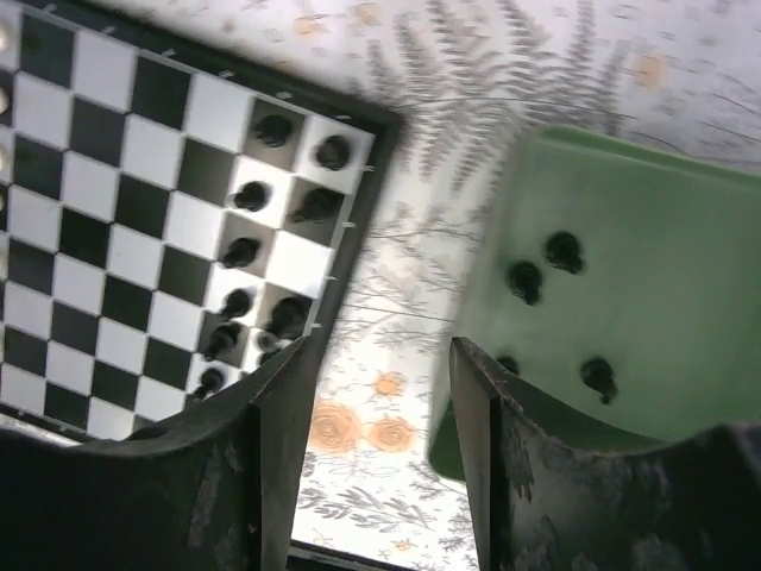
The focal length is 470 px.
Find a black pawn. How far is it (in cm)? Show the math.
Pixel: (334, 151)
Edge pixels: (326, 168), (342, 137)
Apparent span = sqrt((342 - 326)^2 + (168 - 137)^2) = 35 px
Physical span ≈ 1.7 cm
Distance = focal length * physical span / apparent span = 470 * 1.7 / 35 = 22.8 cm
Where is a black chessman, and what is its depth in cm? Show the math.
Pixel: (241, 252)
Edge pixels: (234, 267), (248, 238)
Apparent span = sqrt((248 - 234)^2 + (267 - 238)^2) = 32 px
Physical span ≈ 1.9 cm
Distance = focal length * physical span / apparent span = 470 * 1.9 / 32 = 27.9 cm
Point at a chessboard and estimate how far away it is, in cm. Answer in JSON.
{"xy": [192, 189], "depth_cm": 25.6}
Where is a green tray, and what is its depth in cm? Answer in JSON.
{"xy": [664, 300], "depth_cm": 26.0}
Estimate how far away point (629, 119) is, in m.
0.233
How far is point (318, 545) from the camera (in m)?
0.354
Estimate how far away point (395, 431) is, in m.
0.311
